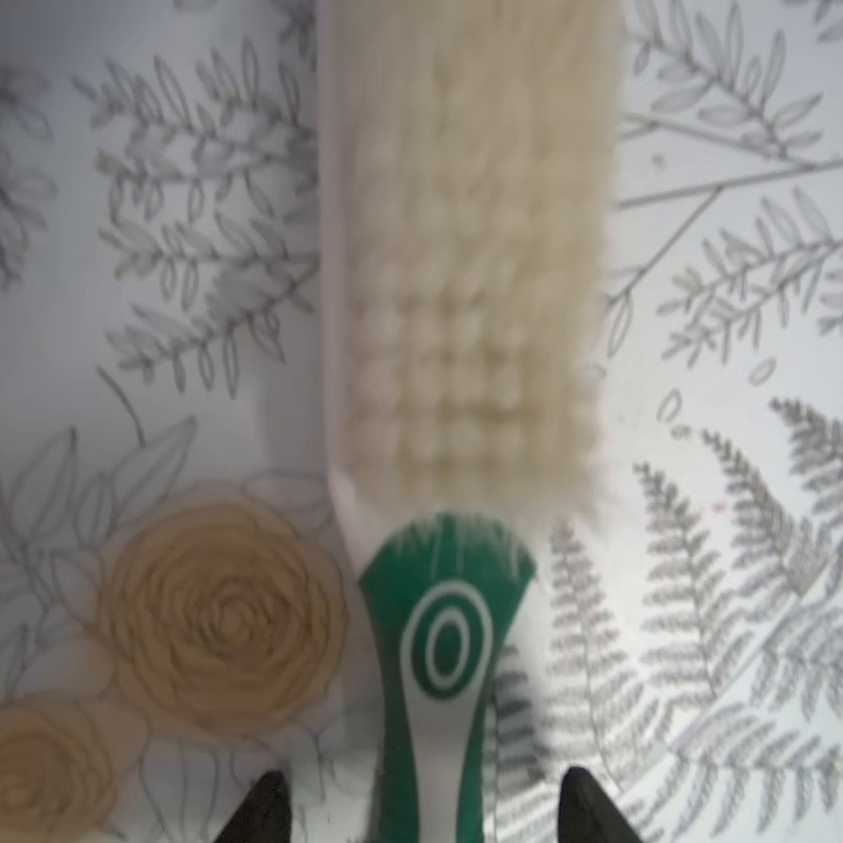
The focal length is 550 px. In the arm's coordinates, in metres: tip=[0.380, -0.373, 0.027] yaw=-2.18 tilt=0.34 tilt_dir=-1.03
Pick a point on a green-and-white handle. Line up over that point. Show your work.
Green-and-white handle: pixel (444, 581)
Spot straight below the gripper: (418, 793)
Gap right in the picture: about 0.003 m
Gap up in the picture: about 0.038 m
Picture right, in the arm's axes = (cos(yaw), sin(yaw)) = (cos(-2.18), sin(-2.18)) = (-0.572, -0.820)
Picture up, in the arm's axes = (-sin(yaw), cos(yaw)) = (0.820, -0.572)
Move = gap right * picture right + gap up * picture up = 0.003 * (-0.572, -0.820) + 0.038 * (0.820, -0.572) = (0.029, -0.024) m
Goal = tip + move = (0.380, -0.373) + (0.029, -0.024) = (0.409, -0.397) m
Distance to move = sqrt(0.029^2 + (-0.024)^2) = 0.038 m
Lined up to begin with (within 0.02 m)? 0.038 >= 0.02, so no
